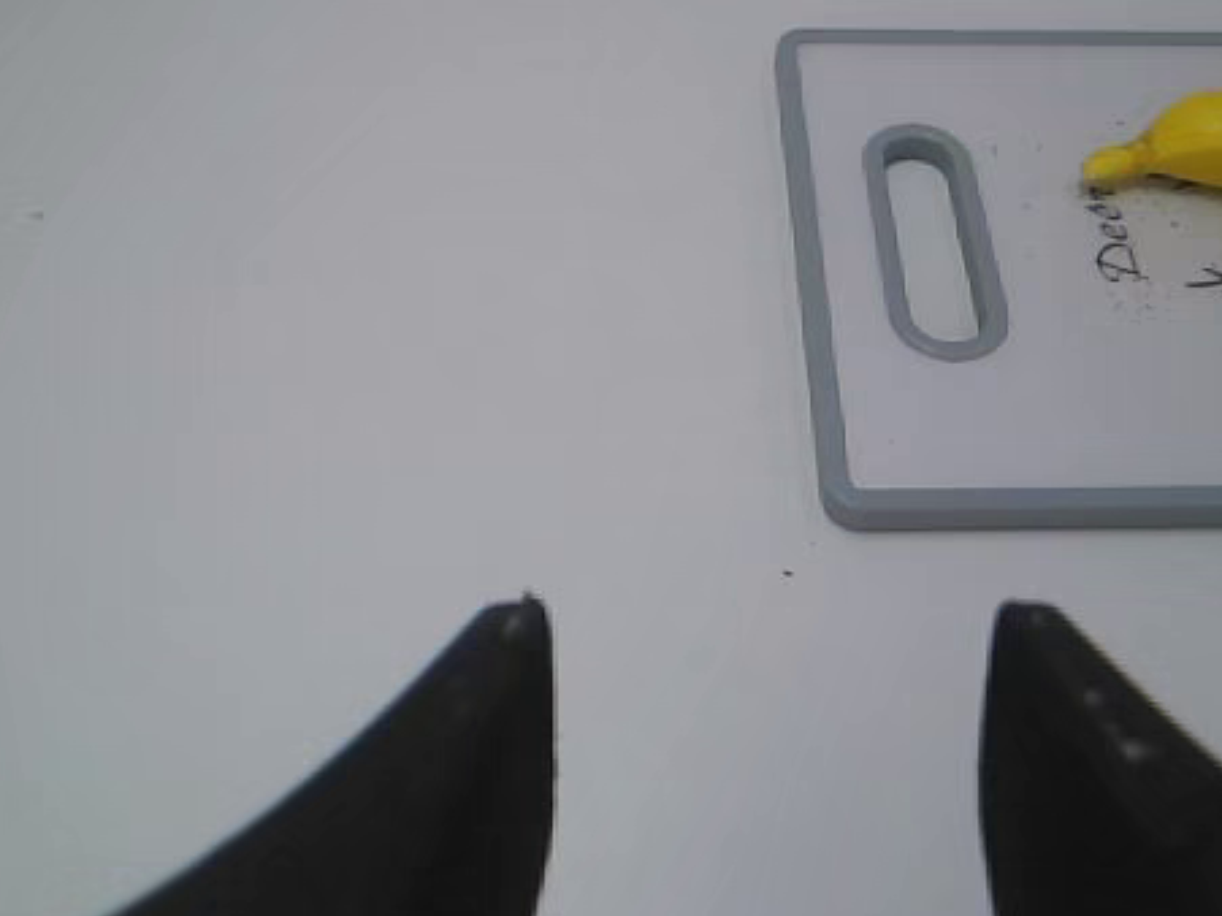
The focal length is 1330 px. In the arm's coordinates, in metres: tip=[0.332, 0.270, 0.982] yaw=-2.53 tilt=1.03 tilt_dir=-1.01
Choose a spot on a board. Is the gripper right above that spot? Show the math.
Board: pixel (1063, 421)
Spot straight below the gripper: below the image
Offset right in the image ≈ 0.115 m
Offset up in the image ≈ 0.193 m
Image right, in the arm's axes = (cos(yaw), sin(yaw)) = (cos(-2.53), sin(-2.53)) = (-0.819, -0.574)
Image up, in the arm's axes = (-sin(yaw), cos(yaw)) = (0.574, -0.819)
Move = offset right · image right + offset up · image up = 0.115 · (-0.819, -0.574) + 0.193 · (0.574, -0.819) = (0.017, -0.224) m
New position = tip + move = (0.332, 0.270) + (0.017, -0.224) = (0.349, 0.046) m
Distance to move = √(0.017² + (-0.224)²) = 0.225 m
Lined up (within 0.02 m)? 0.225 ≥ 0.02, so no
